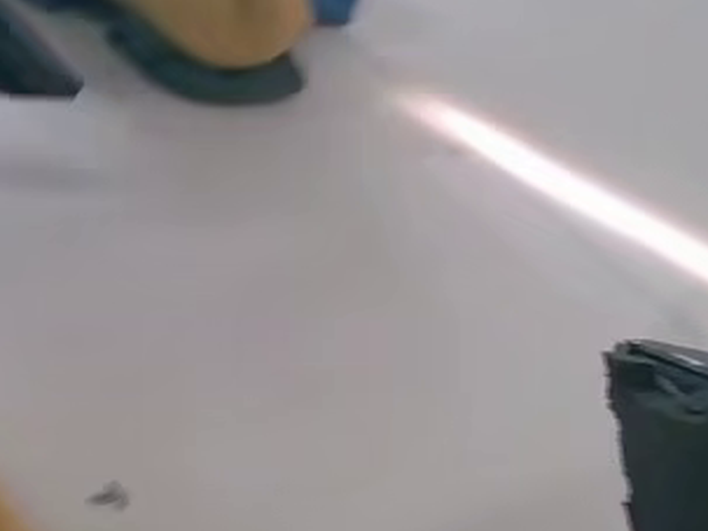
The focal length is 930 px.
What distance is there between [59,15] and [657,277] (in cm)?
24.9

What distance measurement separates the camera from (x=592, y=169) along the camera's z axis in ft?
1.296

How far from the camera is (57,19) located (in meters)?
0.362

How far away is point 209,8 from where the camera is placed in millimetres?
345

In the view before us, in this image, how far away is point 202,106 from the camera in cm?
34.6

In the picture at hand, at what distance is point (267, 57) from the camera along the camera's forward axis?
0.349m

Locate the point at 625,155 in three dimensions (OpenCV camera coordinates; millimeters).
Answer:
(111, -46, 413)

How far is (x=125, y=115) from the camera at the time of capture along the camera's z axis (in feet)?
1.071

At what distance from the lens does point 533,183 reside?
374mm

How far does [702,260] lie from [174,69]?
207 millimetres

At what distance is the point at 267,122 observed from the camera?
0.351 metres

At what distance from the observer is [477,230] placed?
0.339 m

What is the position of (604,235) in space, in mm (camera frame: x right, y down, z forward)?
(90, -11, 360)

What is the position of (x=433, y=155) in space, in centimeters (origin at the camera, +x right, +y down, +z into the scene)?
(2.9, -4.2, 36.8)

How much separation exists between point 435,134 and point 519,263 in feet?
0.248
